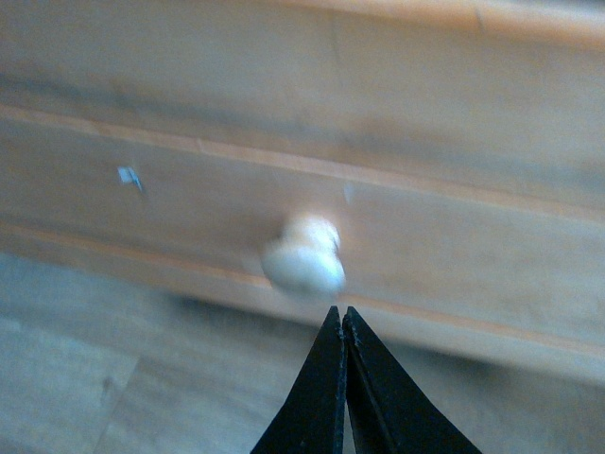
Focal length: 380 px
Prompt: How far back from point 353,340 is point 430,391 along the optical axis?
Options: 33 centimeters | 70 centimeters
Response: 33 centimeters

